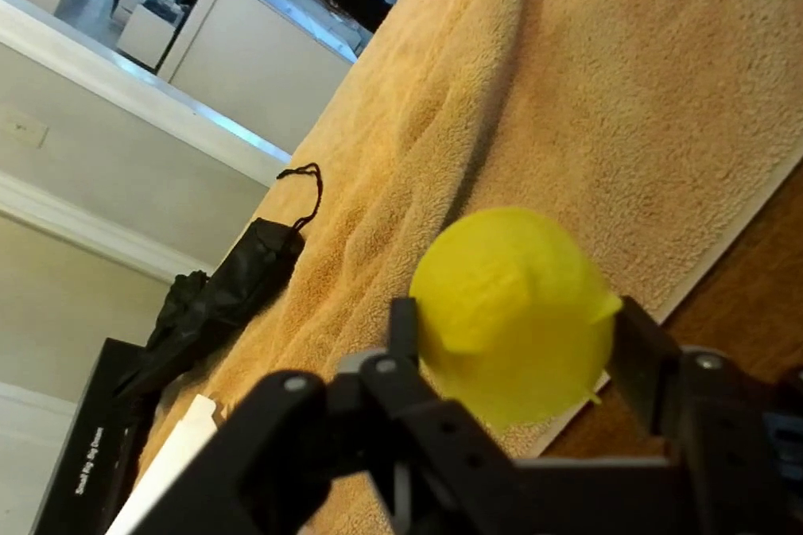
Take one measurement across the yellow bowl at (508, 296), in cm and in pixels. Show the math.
True span ≈ 5.8 cm
Edge pixels: (495, 208), (540, 422)
Apparent span = √((540 − 495)² + (422 − 208)²) = 219 px
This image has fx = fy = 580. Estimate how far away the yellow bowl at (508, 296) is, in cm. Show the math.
Distance = focal length × true span / apparent span = 580 × 5.8 / 219 = 15.4 cm
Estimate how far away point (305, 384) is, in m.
0.115
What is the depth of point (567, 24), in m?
0.345
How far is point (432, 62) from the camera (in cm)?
43.3
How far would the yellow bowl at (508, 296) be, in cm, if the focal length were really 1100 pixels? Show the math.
Distance = focal length × true span / apparent span = 1100 × 5.8 / 219 = 29.1 cm
